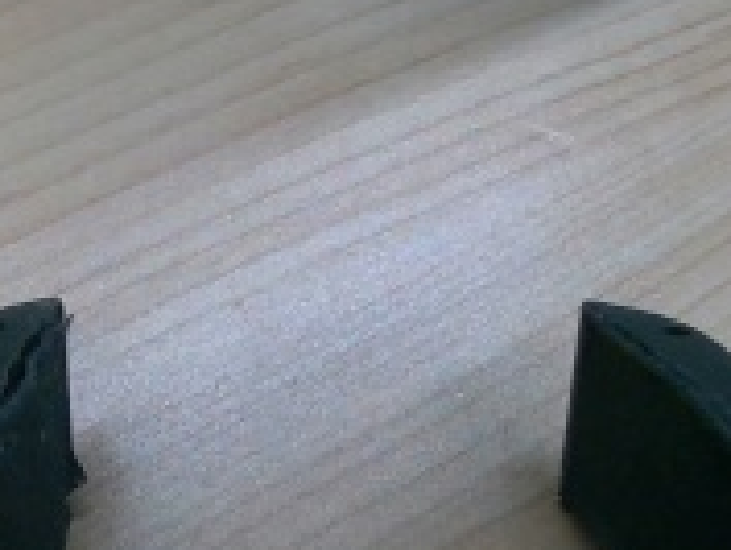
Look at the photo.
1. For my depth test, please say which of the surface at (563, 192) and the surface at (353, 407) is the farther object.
The surface at (563, 192).
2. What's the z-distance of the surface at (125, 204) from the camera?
Approximately 12.6 cm.
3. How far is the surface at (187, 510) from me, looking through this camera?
Approximately 10.3 cm.
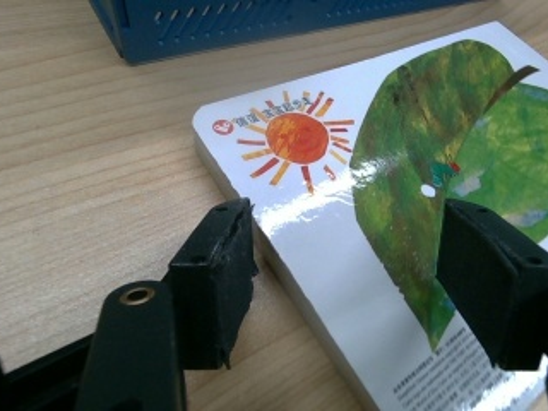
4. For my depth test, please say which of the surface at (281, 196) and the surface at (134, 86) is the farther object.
The surface at (134, 86).
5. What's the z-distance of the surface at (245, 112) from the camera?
Approximately 13.5 cm.
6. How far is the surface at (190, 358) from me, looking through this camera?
Approximately 7.0 cm.
